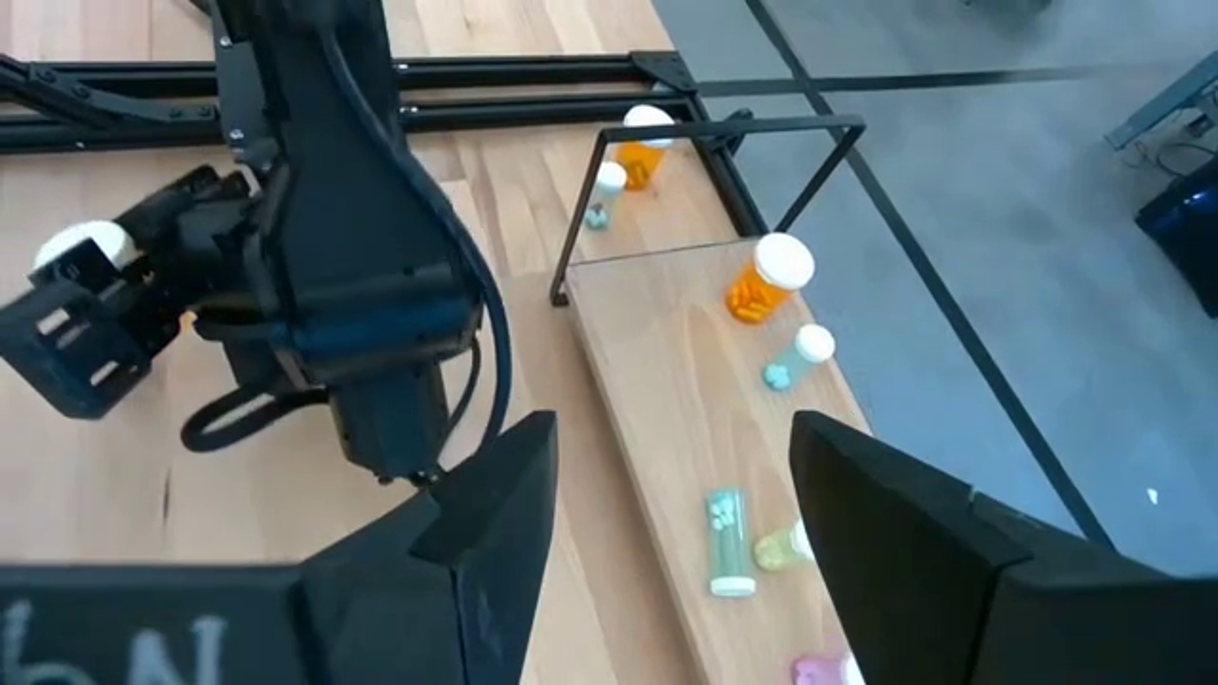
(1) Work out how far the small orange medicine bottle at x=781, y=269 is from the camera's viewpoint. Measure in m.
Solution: That's 0.442 m.
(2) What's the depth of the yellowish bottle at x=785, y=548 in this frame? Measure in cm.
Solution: Somewhere near 40.5 cm.
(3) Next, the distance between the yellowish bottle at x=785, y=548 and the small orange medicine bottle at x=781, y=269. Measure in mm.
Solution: About 192 mm apart.
